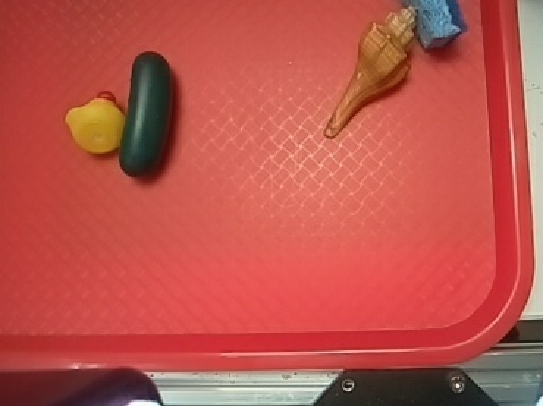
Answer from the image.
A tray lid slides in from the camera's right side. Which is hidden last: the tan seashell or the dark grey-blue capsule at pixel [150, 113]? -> the dark grey-blue capsule
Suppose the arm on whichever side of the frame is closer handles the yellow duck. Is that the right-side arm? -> no
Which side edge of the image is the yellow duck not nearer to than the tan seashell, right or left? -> right
